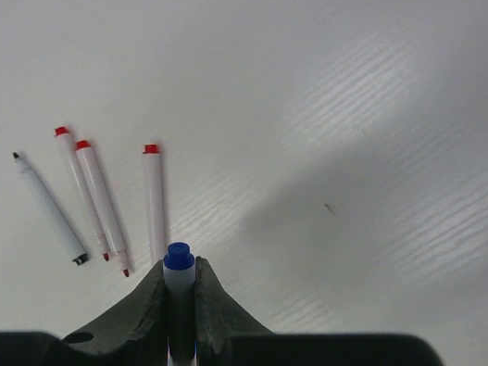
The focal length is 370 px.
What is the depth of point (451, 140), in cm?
16.5
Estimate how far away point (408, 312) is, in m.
0.182
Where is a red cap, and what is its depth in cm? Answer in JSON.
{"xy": [152, 148], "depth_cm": 21.2}
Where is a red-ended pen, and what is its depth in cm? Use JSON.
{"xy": [86, 155], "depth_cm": 22.4}
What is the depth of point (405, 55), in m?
0.166
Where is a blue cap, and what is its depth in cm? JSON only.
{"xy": [179, 258], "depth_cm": 11.6}
